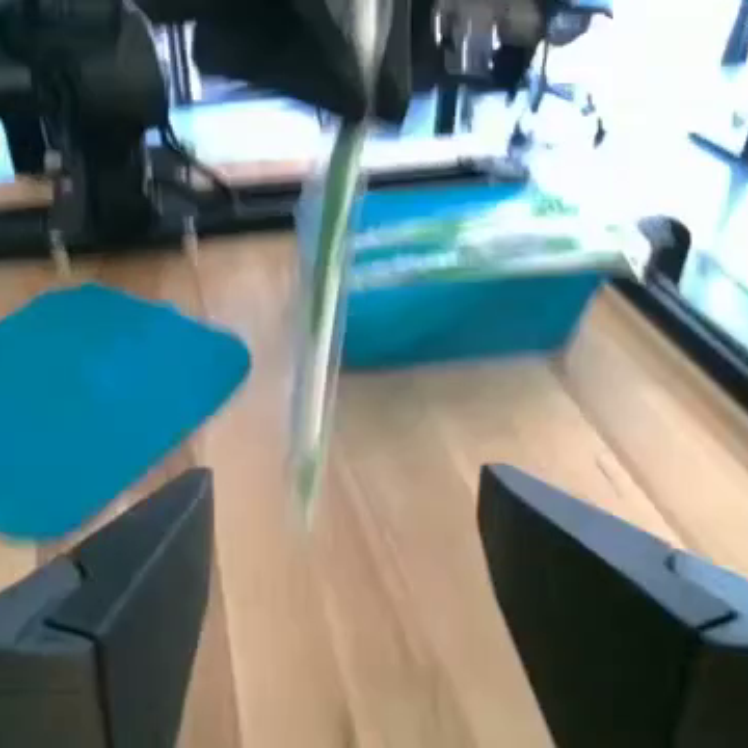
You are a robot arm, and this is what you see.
The distance separating the teal bin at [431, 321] from the fingertips is 32 centimetres.
